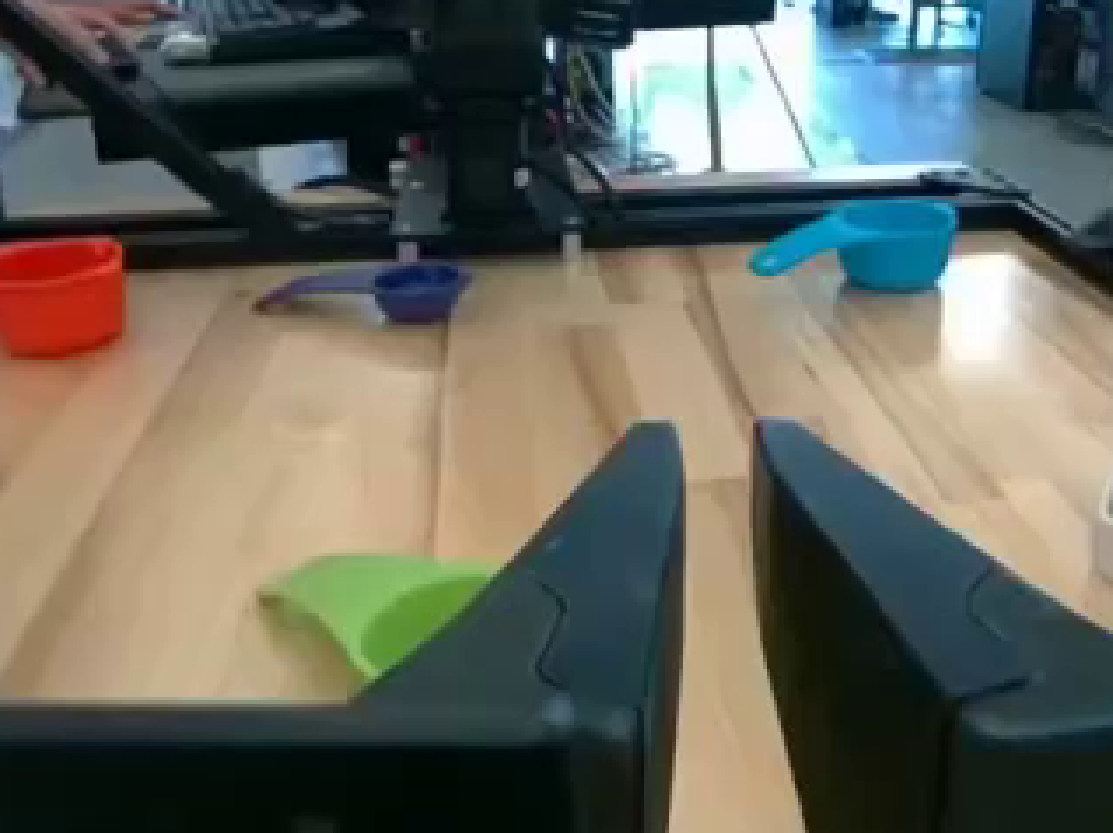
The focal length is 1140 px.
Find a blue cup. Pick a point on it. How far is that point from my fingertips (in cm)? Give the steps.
Where the fingertips would meet: pixel (723, 466), depth ~ 10.9 cm
Blue cup: pixel (887, 239), depth ~ 66.5 cm
Forward = object depth - fingertip depth = 66.5 - 10.9 = 55.6 cm
Right of the fingertips ~ 15.0 cm
Down from the fingertips ~ -3.8 cm
Total distance = sqrt(forward**2 + right**2 + down**2) = sqrt(55.6**2 + 15.0**2 + (-3.8)**2) = 57.7 cm
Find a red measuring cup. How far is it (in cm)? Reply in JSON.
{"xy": [47, 281], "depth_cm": 59.4}
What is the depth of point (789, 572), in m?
0.091
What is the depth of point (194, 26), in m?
1.149
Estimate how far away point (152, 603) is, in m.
0.403
